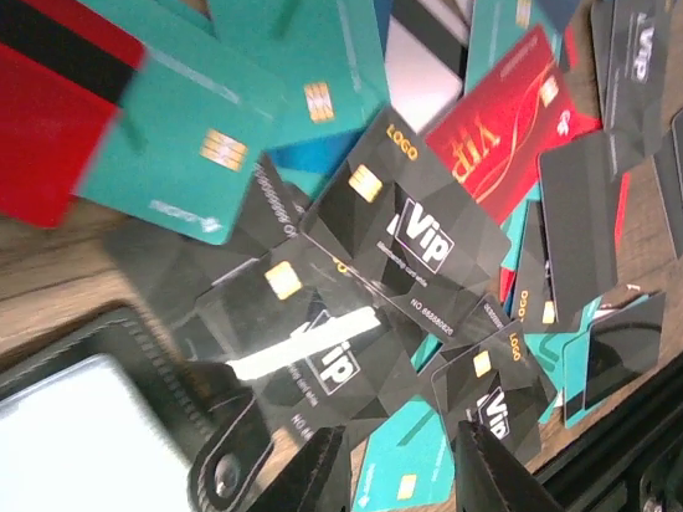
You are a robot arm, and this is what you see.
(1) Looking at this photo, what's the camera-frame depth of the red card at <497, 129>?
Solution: Somewhere near 20 cm.
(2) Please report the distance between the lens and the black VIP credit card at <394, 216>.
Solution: Depth: 18 cm.
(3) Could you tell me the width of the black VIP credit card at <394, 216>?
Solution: Roughly 5 cm.
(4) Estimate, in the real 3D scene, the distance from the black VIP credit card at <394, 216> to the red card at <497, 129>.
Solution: About 6 cm.
